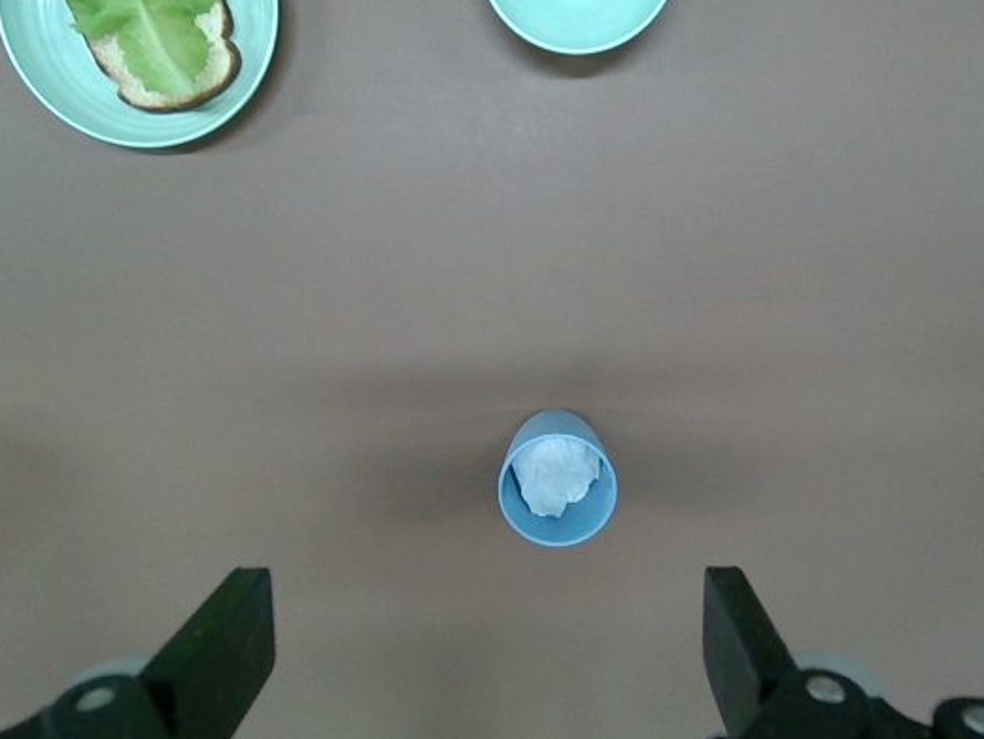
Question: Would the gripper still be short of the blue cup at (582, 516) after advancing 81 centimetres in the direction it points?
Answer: No.

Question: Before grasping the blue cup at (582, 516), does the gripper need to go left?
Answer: No.

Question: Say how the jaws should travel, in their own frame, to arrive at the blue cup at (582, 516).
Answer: Right by 4.3 centimetres, down by 12.0 centimetres and forward by 35.2 centimetres.

